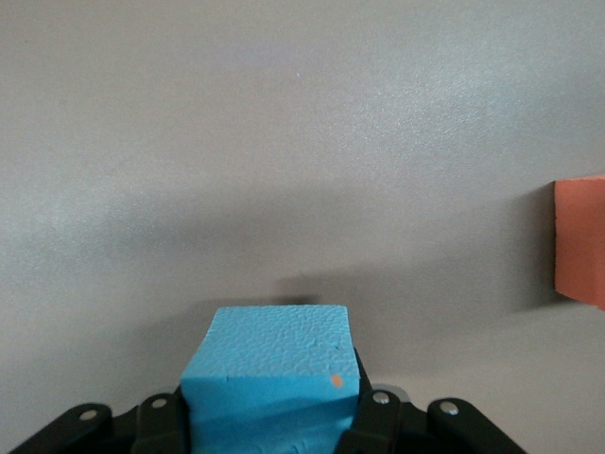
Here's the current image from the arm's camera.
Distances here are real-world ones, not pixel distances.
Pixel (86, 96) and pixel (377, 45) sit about 0.156 m from each other.
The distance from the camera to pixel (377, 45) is 0.187 m.
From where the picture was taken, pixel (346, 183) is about 0.197 m away.
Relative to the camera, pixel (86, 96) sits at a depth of 0.194 m.
